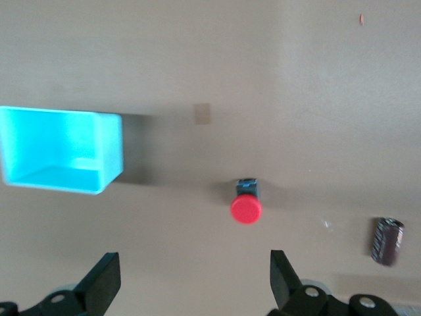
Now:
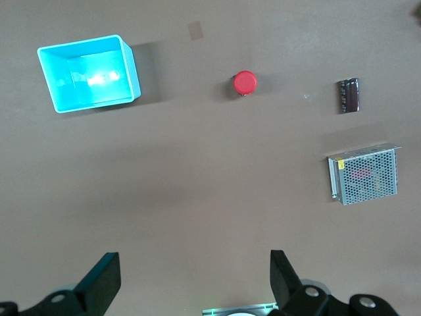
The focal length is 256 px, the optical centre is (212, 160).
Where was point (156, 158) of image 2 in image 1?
[126, 244]
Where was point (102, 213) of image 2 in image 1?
[54, 284]
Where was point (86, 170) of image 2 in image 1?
[45, 235]
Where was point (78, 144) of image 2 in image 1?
[41, 206]
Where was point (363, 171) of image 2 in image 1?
out of view
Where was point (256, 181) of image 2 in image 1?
[241, 301]
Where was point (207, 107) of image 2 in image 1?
[199, 206]
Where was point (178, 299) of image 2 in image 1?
out of view
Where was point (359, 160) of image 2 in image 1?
out of view
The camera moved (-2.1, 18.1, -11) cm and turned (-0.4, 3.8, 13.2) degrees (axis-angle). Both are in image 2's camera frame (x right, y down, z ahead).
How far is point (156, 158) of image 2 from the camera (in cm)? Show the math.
Match in image 1: (126, 244)
Lens distortion: small
Without the rotation = (126, 244) rotated by (0.4, -3.8, -13.2) degrees = (129, 264)
Shift in y = 264 - 158 = 106 px
Pixels from centre = 264 - 160 = 104 px
Depth = (focal length * move down - pixels from centre * move ahead) / shift = (256 * 18.1 - 104 * (-11)) / 106 = (4633.6 - (-1144)) / 106 = 5777.6 / 106 = 54.5 cm
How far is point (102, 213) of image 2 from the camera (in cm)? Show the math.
Match in image 1: (54, 284)
Lens distortion: small
Without the rotation = (54, 284) rotated by (0.4, -3.8, -13.2) degrees = (65, 323)
Shift in y = 323 - 213 = 110 px
Pixels from centre = 323 - 160 = 163 px
Depth = (focal length * move down - pixels from centre * move ahead) / shift = (256 * 18.1 - 163 * (-11)) / 110 = (4633.6 - (-1793)) / 110 = 6426.6 / 110 = 58.4 cm
